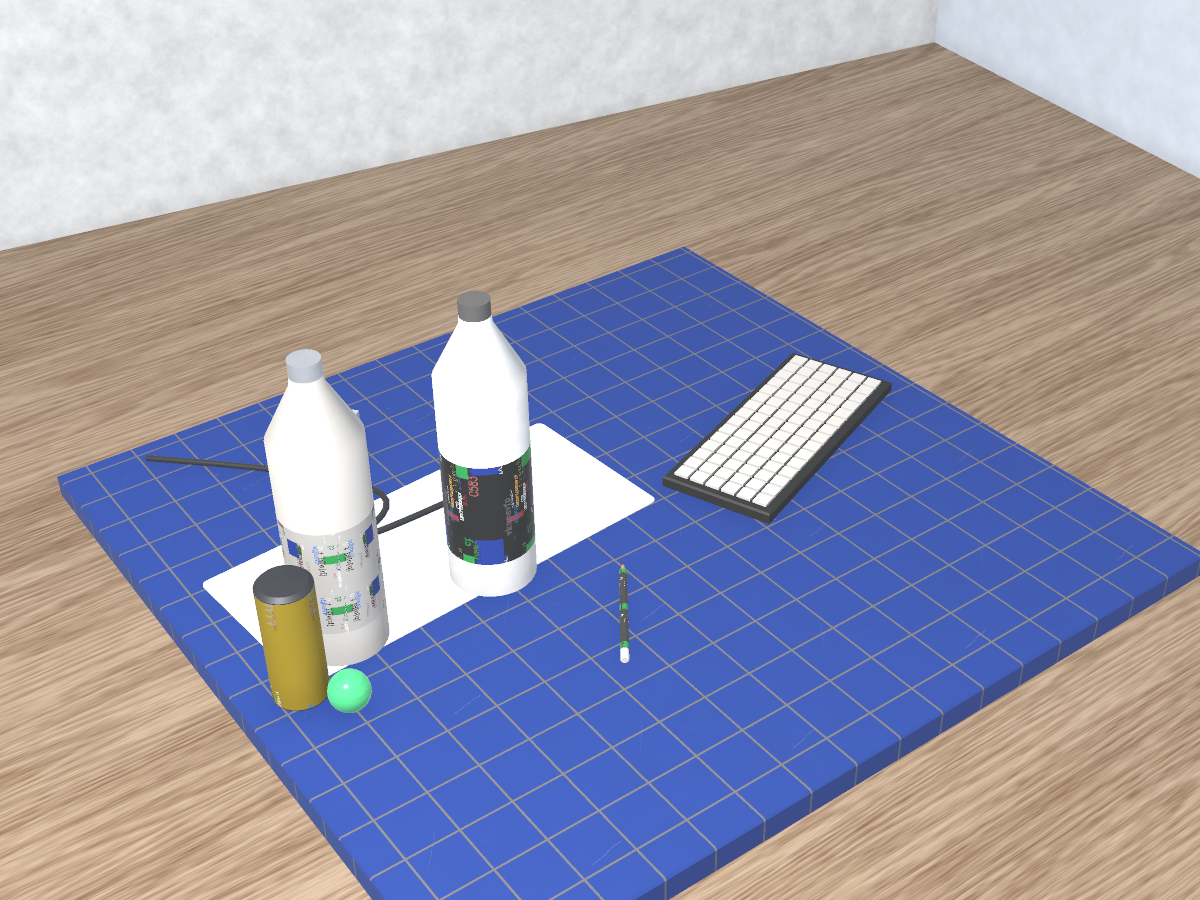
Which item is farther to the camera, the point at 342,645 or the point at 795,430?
the point at 795,430

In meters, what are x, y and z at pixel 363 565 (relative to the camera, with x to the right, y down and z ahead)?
(-0.214, 0.105, 1.452)

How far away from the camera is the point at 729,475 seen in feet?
5.62

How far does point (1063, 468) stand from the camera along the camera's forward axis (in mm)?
2911

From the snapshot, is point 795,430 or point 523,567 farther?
point 795,430

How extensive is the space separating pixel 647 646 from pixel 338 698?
294 millimetres

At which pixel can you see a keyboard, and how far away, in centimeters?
(777, 437), 176.9 centimeters

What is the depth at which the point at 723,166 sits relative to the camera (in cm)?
399.3

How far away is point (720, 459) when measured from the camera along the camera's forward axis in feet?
5.70

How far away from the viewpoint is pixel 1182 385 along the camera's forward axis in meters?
3.13

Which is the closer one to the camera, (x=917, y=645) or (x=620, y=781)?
(x=620, y=781)

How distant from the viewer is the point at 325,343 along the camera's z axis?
10.903 feet

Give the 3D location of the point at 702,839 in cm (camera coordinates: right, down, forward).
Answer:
(8.5, 32.1, 132.1)

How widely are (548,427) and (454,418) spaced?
0.36m

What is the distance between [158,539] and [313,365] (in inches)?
16.43

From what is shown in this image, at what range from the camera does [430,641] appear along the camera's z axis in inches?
60.16

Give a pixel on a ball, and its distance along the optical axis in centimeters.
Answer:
(349, 690), 142.6 centimeters

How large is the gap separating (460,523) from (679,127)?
283.1 cm

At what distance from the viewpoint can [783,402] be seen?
1.83 meters
